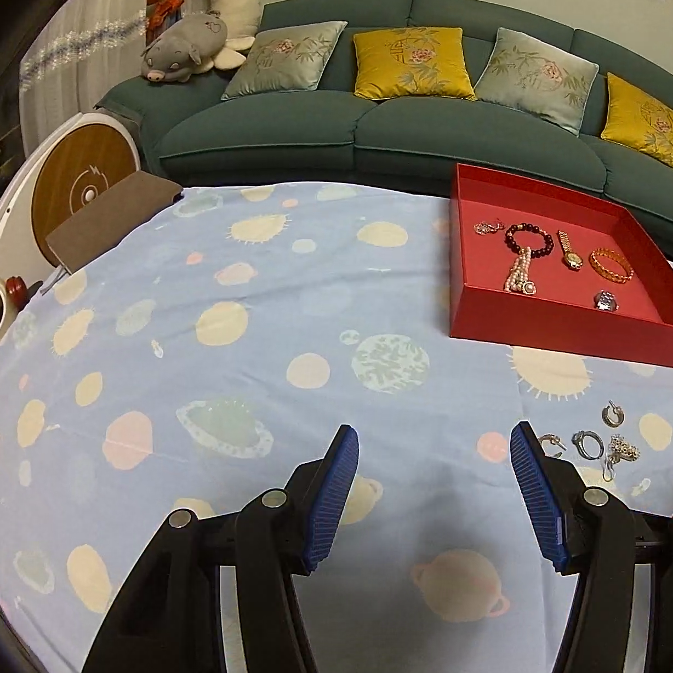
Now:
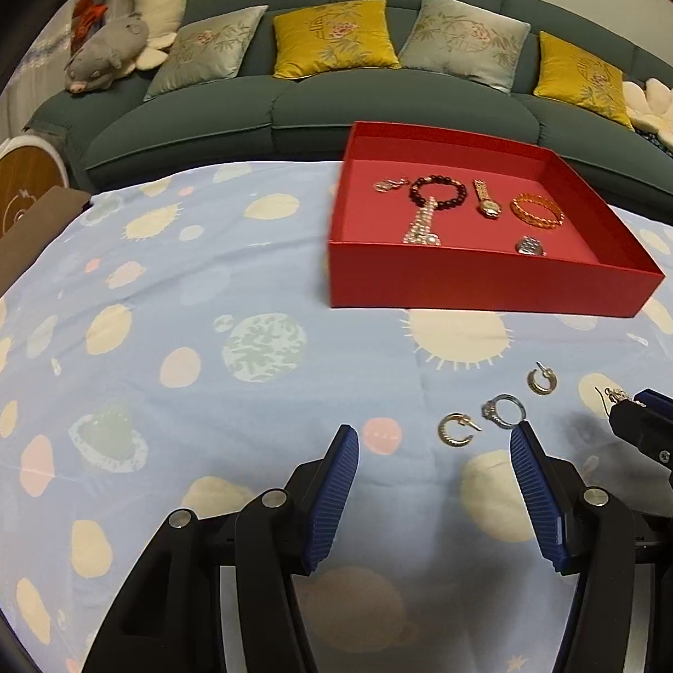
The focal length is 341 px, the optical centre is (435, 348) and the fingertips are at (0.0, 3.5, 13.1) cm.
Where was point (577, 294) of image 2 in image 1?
[642, 346]
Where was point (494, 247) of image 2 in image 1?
[579, 301]
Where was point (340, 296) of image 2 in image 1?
[458, 328]
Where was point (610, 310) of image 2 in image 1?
[666, 361]
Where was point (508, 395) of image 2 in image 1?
[590, 431]
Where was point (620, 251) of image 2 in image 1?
out of view
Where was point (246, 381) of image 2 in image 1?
[376, 391]
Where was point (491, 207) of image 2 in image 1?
[574, 259]
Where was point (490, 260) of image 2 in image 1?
[577, 313]
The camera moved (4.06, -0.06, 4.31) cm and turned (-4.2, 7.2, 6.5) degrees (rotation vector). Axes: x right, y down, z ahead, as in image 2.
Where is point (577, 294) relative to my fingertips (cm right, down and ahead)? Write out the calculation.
Same point in image 1: (642, 346)
Lens distortion: too large to triangulate
Depth by eye ~ 21.7 cm
Right of the camera ~ 9.7 cm
Down from the camera ~ -3.7 cm
From the fingertips = (right, down, depth) - fingertips = (9.7, -3.7, 21.7) - (0.0, 3.5, 13.1) = (9.7, -7.2, 8.6) cm
Between the fingers? no
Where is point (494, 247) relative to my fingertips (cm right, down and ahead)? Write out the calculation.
Same point in image 1: (579, 301)
Lens distortion: too large to triangulate
Depth by eye ~ 27.1 cm
Right of the camera ~ 4.8 cm
Down from the camera ~ -8.3 cm
From the fingertips = (right, down, depth) - fingertips = (4.8, -8.3, 27.1) - (0.0, 3.5, 13.1) = (4.8, -11.8, 14.0) cm
Between the fingers? no
